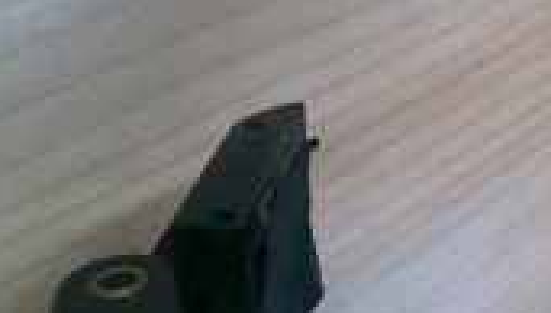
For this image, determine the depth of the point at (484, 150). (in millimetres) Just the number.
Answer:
157
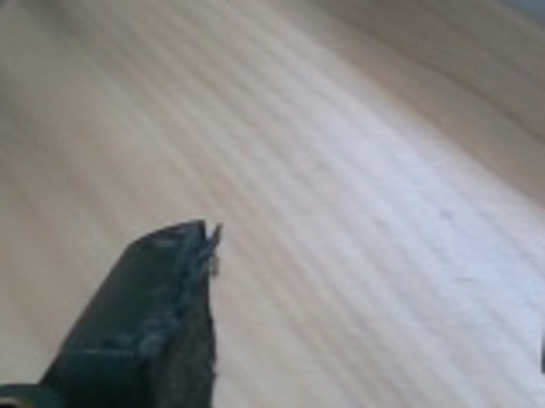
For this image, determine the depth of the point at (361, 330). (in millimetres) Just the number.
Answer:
182
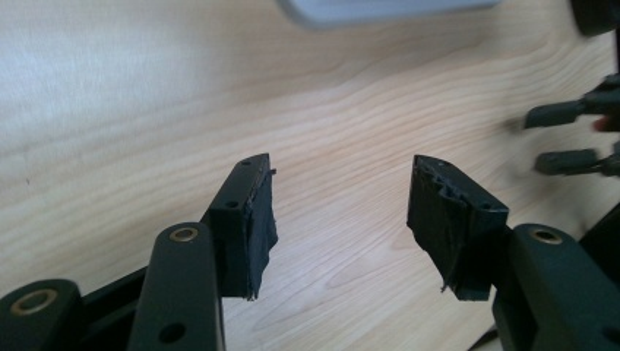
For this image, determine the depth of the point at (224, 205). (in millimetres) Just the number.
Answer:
77
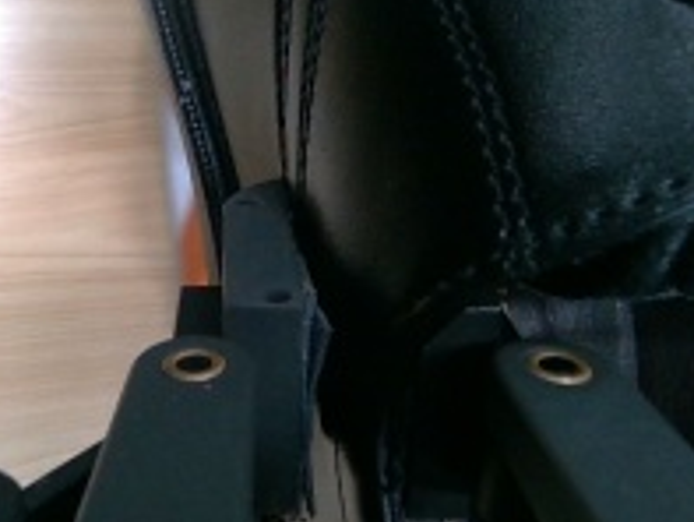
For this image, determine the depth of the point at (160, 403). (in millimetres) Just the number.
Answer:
69
